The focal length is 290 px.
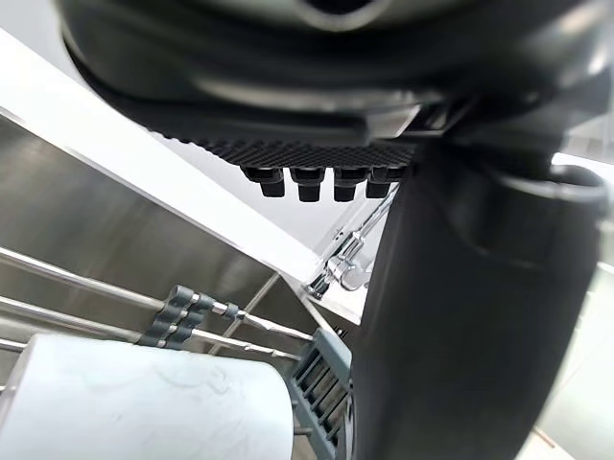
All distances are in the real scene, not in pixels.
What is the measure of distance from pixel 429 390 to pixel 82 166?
15.37 inches

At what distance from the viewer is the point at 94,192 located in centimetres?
32.3

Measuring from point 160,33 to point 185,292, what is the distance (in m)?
0.23

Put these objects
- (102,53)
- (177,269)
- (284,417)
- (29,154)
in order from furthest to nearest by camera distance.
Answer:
(177,269) > (29,154) > (284,417) > (102,53)

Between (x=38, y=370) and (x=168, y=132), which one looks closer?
(x=168, y=132)

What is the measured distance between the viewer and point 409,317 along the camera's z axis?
0.06m

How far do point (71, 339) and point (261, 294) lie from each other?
0.37 m

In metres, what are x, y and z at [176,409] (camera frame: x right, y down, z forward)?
(-0.062, 0.072, 0.125)

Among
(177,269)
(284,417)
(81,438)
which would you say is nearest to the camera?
(81,438)

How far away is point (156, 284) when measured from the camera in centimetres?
39.4

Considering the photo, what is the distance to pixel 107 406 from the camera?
0.365 ft

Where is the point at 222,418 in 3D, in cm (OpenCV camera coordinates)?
(-4.5, 8.2, 13.5)

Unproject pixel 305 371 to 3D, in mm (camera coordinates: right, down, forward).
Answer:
(-16, 150, 340)

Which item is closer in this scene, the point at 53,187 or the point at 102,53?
the point at 102,53

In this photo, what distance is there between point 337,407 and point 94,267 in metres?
0.32

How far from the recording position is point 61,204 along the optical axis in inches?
12.15

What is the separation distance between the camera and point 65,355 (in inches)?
4.51

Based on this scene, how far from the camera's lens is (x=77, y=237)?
32.6 centimetres

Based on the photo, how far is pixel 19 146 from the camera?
0.901 ft

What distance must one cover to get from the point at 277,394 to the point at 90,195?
1.029 ft

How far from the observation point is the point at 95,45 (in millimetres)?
42

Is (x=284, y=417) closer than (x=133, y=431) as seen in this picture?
No

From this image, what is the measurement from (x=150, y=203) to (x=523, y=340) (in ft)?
1.32
